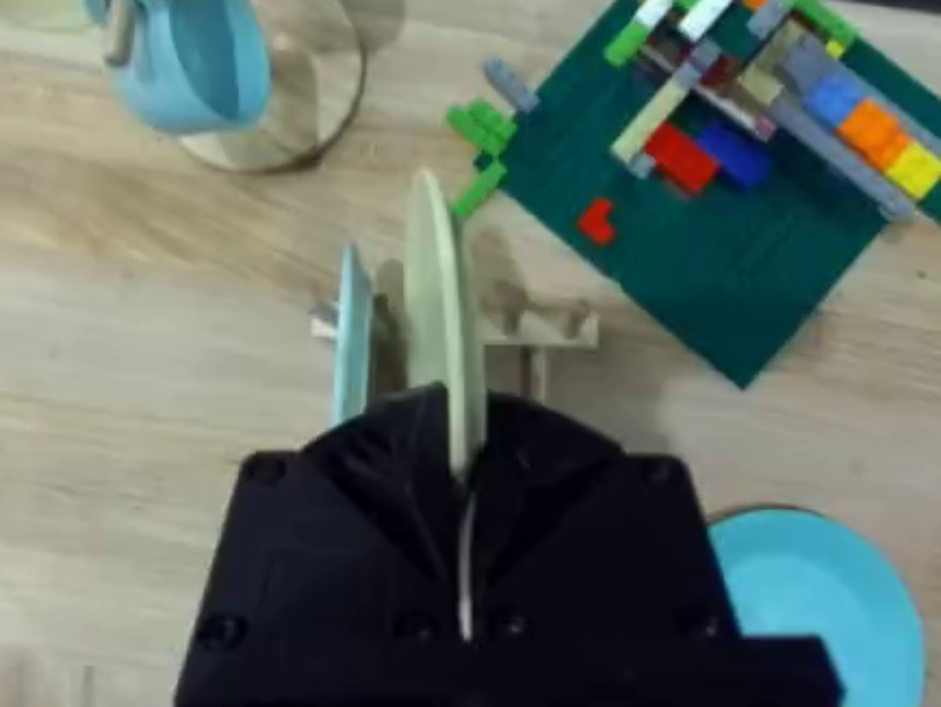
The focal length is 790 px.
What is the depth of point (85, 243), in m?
0.376
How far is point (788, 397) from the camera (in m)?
0.351
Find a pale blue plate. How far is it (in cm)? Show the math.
Position in the image: (816, 582)
Opposite edges: (731, 516), (921, 694)
Apparent span = sqrt((921 - 731)^2 + (694 - 516)^2) = 260 px
Real span: about 10.4 cm
Distance = focal length * real span / apparent span = 790 * 10.4 / 260 = 31.6 cm
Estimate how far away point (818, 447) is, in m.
0.348
